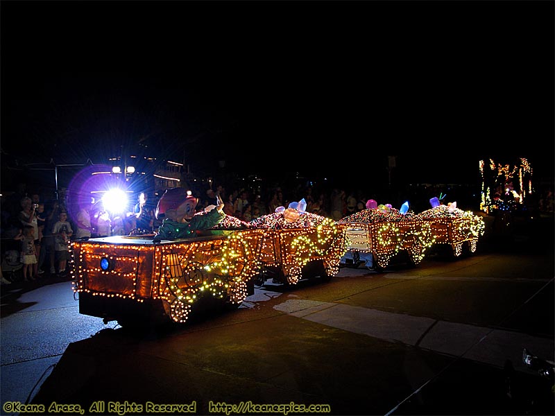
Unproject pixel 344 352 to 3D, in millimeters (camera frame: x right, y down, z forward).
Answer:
(764, 1652, 5434)

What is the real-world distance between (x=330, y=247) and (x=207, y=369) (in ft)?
18.7

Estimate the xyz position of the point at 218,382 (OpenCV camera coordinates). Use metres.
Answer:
(-0.57, 1.67, 4.57)

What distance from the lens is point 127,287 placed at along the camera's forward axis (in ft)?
20.6

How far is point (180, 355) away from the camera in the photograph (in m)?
5.41

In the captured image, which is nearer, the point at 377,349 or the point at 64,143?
the point at 377,349

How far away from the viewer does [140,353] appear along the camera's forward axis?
5.51 meters

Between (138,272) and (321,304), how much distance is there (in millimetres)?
3180

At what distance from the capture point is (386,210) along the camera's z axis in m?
11.9

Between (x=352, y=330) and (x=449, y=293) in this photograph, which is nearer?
(x=352, y=330)

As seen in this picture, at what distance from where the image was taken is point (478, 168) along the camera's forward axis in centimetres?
2728

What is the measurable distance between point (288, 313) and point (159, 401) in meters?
3.42

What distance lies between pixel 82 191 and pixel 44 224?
4343 millimetres

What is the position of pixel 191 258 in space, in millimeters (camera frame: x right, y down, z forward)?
(-1203, 706, 6680)

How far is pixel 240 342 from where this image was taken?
19.3 feet

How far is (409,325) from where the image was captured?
6.55 metres

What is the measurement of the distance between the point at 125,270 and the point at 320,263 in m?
4.75

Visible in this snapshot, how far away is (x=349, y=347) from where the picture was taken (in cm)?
563

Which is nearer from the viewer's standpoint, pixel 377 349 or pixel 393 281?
pixel 377 349

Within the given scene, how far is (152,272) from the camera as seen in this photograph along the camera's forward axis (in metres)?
6.13

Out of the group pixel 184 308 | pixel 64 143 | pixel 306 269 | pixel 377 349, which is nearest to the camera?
pixel 377 349

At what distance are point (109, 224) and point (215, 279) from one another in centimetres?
565

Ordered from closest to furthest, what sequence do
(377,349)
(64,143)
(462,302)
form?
(377,349) < (462,302) < (64,143)
